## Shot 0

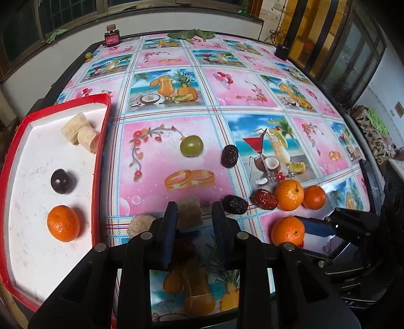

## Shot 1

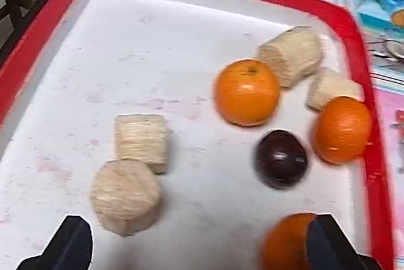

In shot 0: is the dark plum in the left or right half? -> Left
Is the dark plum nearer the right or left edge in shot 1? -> Right
